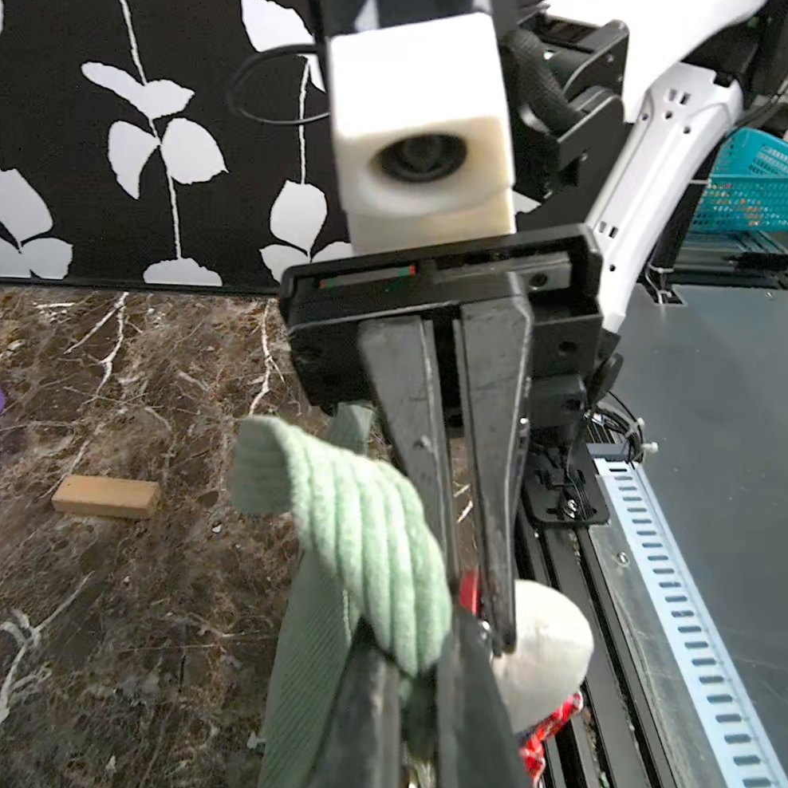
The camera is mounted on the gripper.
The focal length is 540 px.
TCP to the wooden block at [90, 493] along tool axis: 26.9 centimeters
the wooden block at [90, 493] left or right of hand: left
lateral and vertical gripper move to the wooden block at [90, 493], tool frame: left by 26.6 centimeters and down by 22.0 centimeters
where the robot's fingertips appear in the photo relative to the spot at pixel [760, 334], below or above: below
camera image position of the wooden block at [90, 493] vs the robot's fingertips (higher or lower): higher
